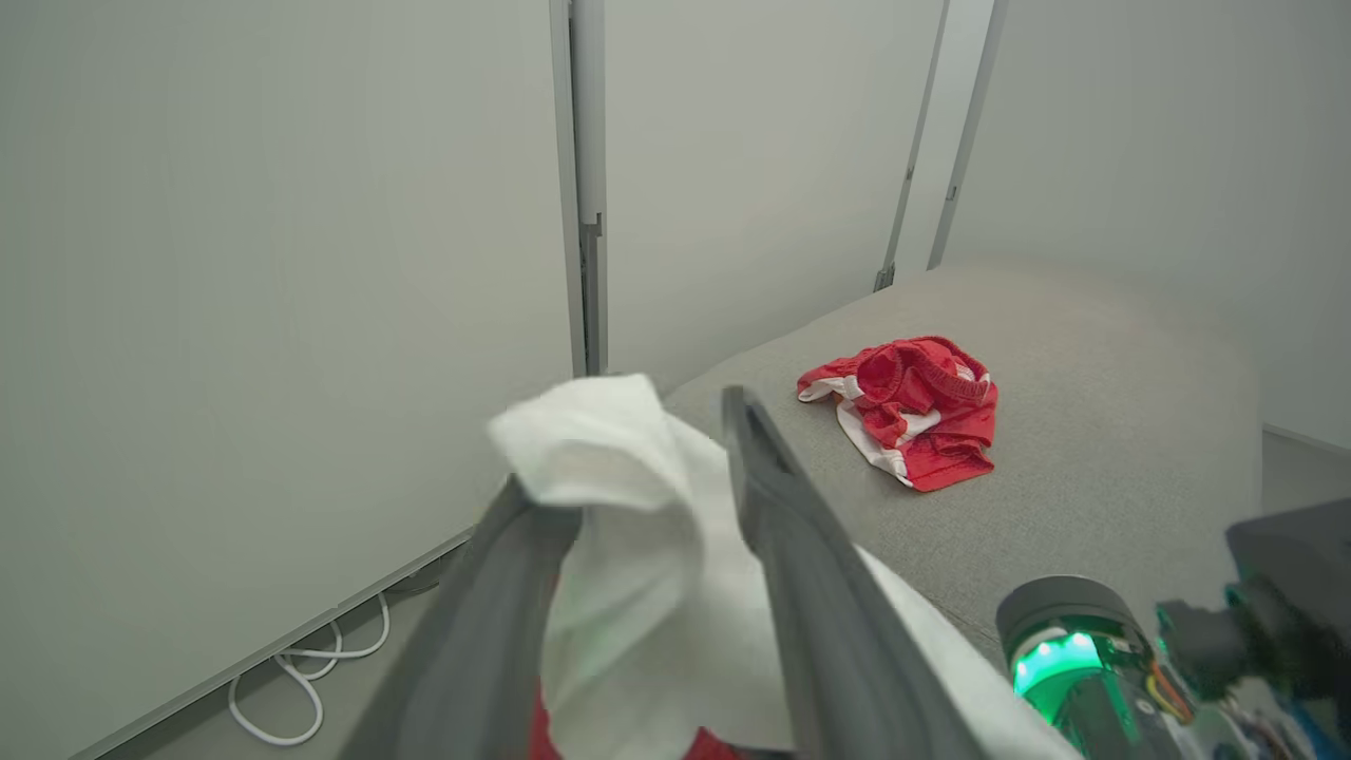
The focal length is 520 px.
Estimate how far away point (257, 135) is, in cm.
43.2
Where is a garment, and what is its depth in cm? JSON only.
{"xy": [916, 392], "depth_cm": 48.7}
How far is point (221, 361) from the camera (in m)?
0.470
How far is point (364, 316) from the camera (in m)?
0.553
